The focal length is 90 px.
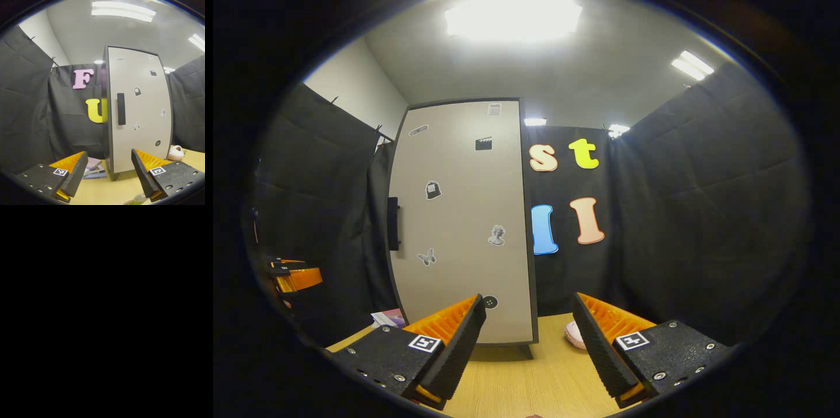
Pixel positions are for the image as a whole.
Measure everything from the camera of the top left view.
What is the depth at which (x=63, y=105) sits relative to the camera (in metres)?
1.077

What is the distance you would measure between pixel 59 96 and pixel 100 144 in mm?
849

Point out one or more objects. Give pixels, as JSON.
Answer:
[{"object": "small bottle", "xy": [139, 198]}, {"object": "cabinet door", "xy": [141, 114]}, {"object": "pink slipper", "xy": [176, 153]}, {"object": "wooden tabletop", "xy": [107, 190]}]

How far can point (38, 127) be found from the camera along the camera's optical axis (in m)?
0.797

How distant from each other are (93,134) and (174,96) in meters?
1.369

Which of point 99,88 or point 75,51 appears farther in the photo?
point 75,51

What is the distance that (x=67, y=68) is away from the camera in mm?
1302

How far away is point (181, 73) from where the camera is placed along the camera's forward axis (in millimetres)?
1032

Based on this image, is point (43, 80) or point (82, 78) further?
point (82, 78)

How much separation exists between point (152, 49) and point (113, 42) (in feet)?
3.765

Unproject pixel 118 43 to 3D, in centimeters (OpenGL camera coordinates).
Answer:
(42.6, 186.5, -201.1)

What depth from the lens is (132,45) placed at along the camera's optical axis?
199.4 centimetres

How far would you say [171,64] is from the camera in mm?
2242

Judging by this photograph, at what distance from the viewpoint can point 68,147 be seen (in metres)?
0.925

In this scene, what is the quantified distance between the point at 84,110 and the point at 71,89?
374 millimetres

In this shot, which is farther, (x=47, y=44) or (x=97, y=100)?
(x=47, y=44)

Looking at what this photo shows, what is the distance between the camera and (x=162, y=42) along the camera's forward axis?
57.79 inches

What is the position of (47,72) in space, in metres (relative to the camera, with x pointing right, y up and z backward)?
(-0.818, 0.494, -1.081)
